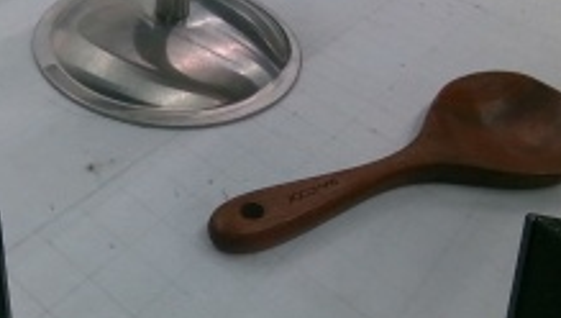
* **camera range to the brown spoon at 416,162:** 25.9 cm.
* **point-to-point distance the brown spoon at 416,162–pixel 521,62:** 15.4 cm.
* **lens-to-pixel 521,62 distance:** 37.1 cm.
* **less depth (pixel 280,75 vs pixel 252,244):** Pixel 252,244.
